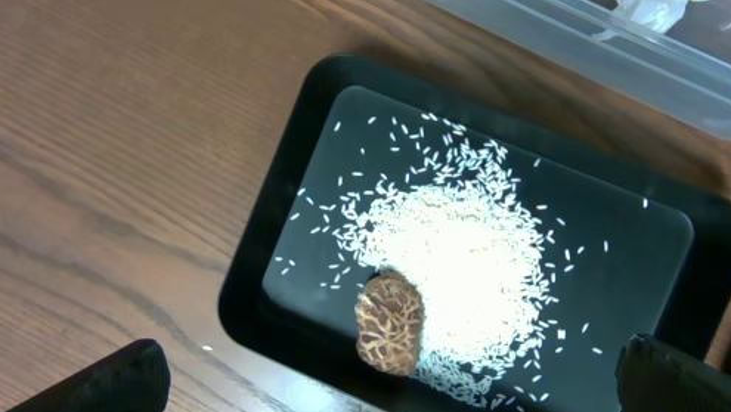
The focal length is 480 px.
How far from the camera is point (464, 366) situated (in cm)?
31.1

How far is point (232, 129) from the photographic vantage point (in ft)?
1.111

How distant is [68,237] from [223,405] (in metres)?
0.165

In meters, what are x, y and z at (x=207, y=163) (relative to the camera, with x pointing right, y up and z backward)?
(-0.110, 0.030, -0.342)

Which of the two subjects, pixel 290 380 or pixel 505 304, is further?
pixel 290 380

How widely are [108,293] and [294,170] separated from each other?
0.540 feet

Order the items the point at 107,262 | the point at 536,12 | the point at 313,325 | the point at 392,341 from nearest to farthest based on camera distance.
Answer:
the point at 536,12, the point at 392,341, the point at 313,325, the point at 107,262

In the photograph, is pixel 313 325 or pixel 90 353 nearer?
pixel 313 325

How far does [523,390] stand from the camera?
306 millimetres

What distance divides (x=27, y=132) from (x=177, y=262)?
151 mm

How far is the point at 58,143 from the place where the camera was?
359 millimetres

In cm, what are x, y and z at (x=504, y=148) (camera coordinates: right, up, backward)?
(9.1, 3.7, -30.7)

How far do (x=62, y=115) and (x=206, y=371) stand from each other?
0.212 metres

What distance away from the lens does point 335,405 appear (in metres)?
0.327

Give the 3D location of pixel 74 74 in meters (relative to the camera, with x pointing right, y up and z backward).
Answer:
(-0.211, 0.096, -0.357)

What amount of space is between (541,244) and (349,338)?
14.0 cm

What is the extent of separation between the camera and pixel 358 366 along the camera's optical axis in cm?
31.5

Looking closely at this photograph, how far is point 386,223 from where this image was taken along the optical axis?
1.042 ft

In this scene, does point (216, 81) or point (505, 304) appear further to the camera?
point (216, 81)

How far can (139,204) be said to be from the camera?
13.75 inches

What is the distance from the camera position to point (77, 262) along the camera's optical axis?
1.169 feet

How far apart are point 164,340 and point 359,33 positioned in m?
0.253

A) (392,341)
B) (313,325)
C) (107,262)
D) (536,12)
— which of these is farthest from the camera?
(107,262)
